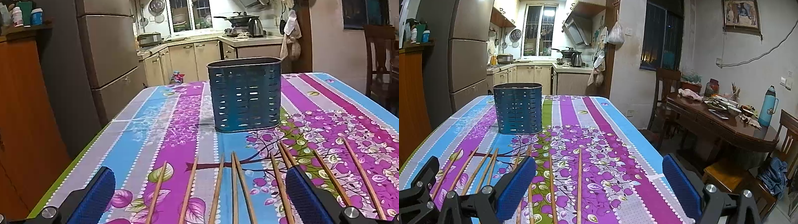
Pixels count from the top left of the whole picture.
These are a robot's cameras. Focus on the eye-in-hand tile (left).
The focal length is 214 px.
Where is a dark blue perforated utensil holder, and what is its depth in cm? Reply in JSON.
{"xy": [245, 95], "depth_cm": 41.4}
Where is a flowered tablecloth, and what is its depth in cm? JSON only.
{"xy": [162, 119], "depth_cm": 55.6}
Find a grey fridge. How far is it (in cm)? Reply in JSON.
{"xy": [89, 8], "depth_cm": 80.8}
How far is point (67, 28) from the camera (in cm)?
80.6
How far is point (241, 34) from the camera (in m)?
2.149
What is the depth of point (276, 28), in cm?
208.0
